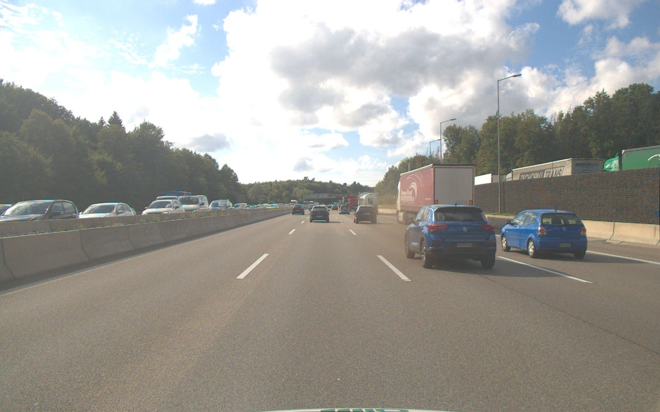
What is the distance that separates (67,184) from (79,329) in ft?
244

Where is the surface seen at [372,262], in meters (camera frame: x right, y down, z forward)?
(1.01, 1.54, 15.04)

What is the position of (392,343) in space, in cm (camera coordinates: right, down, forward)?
(64, 150, 618)

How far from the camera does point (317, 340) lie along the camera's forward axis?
629cm

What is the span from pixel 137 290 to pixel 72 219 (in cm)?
797

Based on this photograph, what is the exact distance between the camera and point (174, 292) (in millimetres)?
9681

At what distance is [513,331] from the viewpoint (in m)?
6.82

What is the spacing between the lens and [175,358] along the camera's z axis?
557 cm

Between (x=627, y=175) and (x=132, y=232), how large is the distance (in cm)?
2611

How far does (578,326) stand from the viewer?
7128mm

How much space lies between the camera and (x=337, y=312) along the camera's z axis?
803cm

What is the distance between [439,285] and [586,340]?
4.52 m

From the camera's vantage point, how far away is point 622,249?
64.5 feet

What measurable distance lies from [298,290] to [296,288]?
0.13 meters

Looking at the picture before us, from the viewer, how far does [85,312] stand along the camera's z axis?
7751 mm

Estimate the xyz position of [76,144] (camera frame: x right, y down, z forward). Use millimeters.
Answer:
(-35825, -7635, 76725)

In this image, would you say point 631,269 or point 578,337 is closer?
point 578,337

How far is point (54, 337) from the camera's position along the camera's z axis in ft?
21.1

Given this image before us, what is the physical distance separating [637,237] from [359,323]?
64.8 feet

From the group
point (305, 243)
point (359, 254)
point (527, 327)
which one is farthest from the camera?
point (305, 243)

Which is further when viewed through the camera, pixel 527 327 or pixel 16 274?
pixel 16 274

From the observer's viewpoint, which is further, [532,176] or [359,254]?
[532,176]

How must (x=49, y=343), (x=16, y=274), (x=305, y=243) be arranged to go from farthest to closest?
(x=305, y=243), (x=16, y=274), (x=49, y=343)
